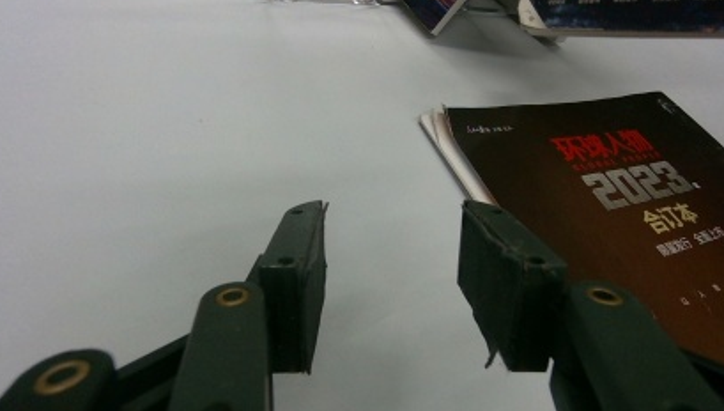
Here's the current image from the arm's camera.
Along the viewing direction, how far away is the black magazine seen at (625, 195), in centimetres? approximately 20.0 cm
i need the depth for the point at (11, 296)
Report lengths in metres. approximately 0.110 m
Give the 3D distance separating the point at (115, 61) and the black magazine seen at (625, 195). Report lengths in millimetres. approximately 262 mm
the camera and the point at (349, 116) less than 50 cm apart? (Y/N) Y
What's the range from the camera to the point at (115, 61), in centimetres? approximately 17.8 cm
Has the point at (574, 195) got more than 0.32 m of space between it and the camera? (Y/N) N
